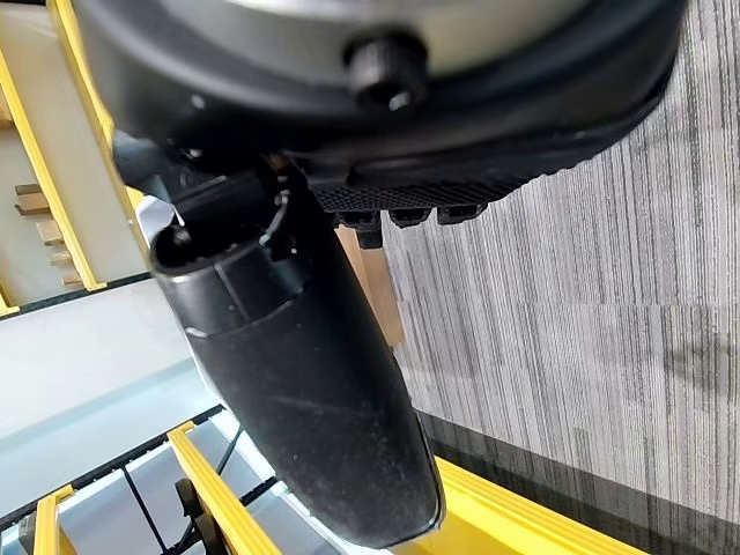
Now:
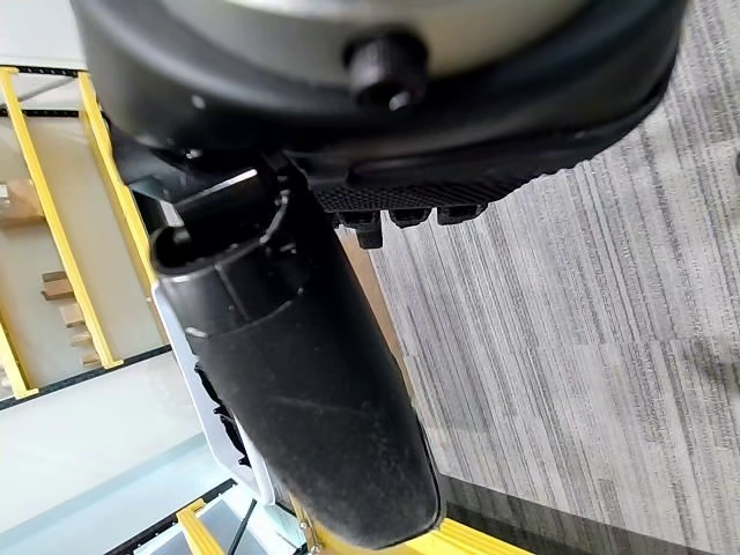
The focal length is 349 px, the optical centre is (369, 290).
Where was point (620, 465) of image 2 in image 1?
[596, 417]
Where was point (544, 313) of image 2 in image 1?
[548, 270]
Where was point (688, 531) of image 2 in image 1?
[651, 480]
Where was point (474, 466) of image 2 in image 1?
[456, 408]
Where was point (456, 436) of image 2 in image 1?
[441, 380]
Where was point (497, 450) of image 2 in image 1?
[480, 395]
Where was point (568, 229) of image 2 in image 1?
[589, 183]
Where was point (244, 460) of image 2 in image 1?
hidden
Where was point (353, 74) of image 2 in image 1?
on the gripper
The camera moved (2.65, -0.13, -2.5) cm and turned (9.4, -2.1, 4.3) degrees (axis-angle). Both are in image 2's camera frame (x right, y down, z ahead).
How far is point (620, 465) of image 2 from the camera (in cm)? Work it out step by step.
Match in image 1: (596, 417)
Lens distortion: small
Without the rotation = (596, 417) rotated by (-9.4, 2.1, -4.3) degrees = (645, 471)
Disparity in x = 645 - 620 = 25 px
Pixels from centre = 645 - 369 = 276 px
Depth = (focal length * move right - pixels from centre * move ahead) / disparity = (349 * 2.65 - 276 * (-2.5)) / 25 = (924.85 - (-690)) / 25 = 1614.85 / 25 = 64.6 cm
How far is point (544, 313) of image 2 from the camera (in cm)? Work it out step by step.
Match in image 1: (548, 270)
Lens distortion: small
Without the rotation = (548, 270) rotated by (-9.4, 2.1, -4.3) degrees = (565, 313)
Disparity in x = 565 - 544 = 21 px
Pixels from centre = 565 - 369 = 196 px
Depth = (focal length * move right - pixels from centre * move ahead) / disparity = (349 * 2.65 - 196 * (-2.5)) / 21 = (924.85 - (-490)) / 21 = 1414.85 / 21 = 67.4 cm
